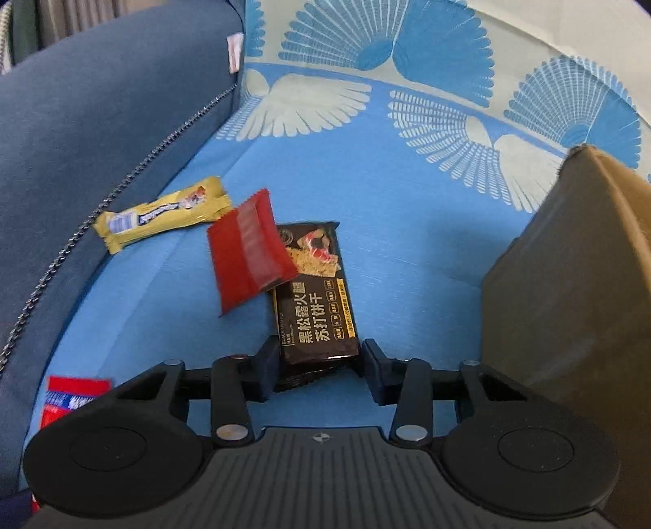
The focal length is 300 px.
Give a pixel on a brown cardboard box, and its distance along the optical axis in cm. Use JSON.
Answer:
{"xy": [578, 285], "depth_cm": 9.4}

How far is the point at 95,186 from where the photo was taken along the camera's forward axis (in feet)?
0.58

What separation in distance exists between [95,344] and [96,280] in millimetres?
62

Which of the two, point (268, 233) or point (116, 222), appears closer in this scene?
point (268, 233)

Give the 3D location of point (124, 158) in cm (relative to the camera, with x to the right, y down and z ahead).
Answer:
(-16.4, -9.5, 20.1)

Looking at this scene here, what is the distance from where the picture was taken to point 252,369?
0.09 metres

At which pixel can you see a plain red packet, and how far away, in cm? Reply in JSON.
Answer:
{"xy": [250, 256], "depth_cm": 17.6}

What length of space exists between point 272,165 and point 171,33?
18.2 centimetres

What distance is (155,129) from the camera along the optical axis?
22.5 cm

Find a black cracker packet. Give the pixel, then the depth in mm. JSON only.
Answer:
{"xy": [315, 305], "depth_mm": 167}

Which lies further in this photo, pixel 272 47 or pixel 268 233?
pixel 272 47

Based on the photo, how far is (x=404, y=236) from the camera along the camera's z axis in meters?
0.23

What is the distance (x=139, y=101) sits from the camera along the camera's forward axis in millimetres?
192

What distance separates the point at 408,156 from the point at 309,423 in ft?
0.88

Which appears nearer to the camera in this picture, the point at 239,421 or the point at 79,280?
the point at 239,421

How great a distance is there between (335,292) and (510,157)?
0.31 metres

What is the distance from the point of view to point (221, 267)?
187mm

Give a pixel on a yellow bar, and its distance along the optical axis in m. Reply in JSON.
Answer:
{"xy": [163, 214], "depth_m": 0.201}

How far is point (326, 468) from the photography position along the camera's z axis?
0.05 meters

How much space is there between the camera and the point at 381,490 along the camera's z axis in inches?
1.61

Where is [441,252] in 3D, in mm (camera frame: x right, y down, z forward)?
(91, -15, 220)
